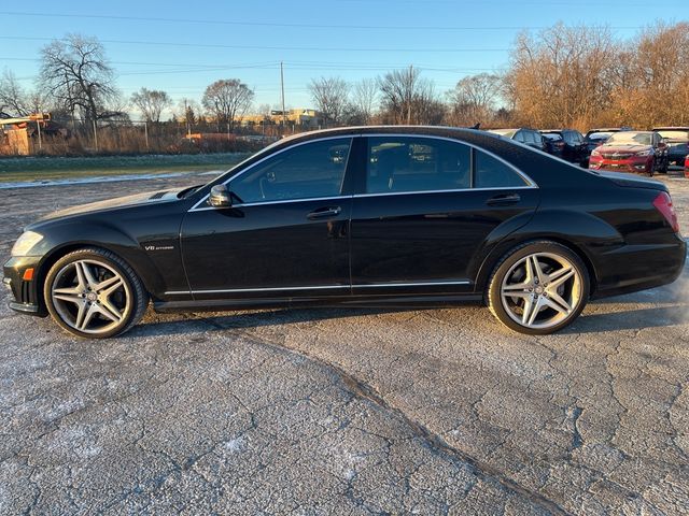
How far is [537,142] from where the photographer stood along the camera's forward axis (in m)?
19.7

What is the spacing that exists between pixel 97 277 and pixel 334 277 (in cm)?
185

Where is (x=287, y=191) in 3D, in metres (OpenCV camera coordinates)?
(-0.44, -0.52, 3.98)

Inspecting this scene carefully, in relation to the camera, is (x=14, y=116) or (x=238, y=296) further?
(x=14, y=116)

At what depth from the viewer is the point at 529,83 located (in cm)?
4875

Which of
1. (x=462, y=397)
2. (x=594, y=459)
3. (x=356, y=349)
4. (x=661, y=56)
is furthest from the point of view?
(x=661, y=56)

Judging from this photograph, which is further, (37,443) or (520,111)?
(520,111)

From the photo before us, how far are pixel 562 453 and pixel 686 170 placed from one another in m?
16.8

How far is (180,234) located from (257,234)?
1.91 feet

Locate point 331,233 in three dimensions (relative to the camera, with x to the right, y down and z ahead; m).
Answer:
(-0.10, -0.18, 3.83)

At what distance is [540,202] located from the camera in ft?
12.7

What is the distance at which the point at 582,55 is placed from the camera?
48.8 m

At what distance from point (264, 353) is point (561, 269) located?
7.75 ft

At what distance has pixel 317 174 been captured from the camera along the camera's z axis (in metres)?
4.01

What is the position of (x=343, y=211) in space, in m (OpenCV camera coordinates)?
(0.00, -0.35, 3.83)

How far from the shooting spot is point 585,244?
3.92m

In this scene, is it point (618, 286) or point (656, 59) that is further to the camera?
point (656, 59)

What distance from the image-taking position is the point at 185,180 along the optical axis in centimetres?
1845

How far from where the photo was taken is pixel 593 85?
48.5 meters

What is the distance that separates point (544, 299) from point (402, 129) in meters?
1.74

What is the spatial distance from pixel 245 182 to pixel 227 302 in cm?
94

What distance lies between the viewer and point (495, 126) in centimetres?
4591

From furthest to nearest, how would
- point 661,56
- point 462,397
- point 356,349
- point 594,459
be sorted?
point 661,56 → point 356,349 → point 462,397 → point 594,459
